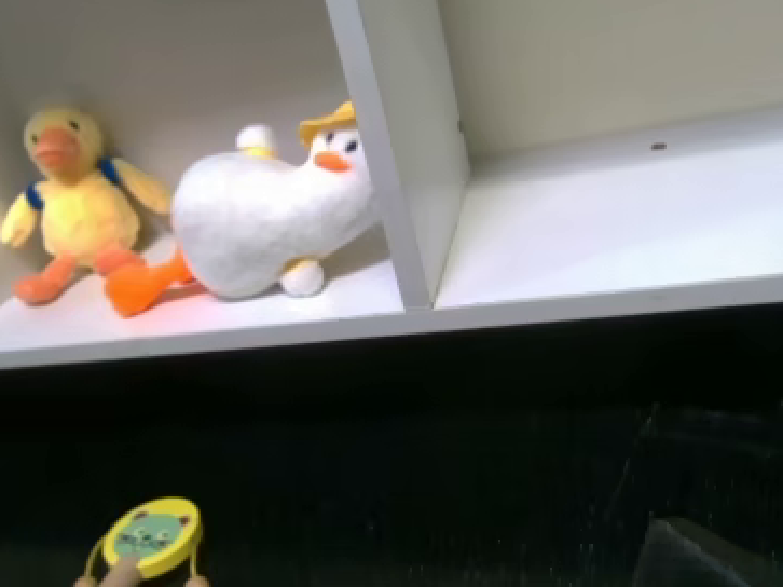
How much approach distance remains between the fingertips and the yellow duck plush located at (78, 199)?
Answer:
368 mm
How much approach distance remains between the fingertips and the small yellow rattle drum located at (152, 540)?
Answer:
171 mm
How much approach distance remains between the fingertips and the white goose plush located at (270, 214)?
Answer:
254 mm
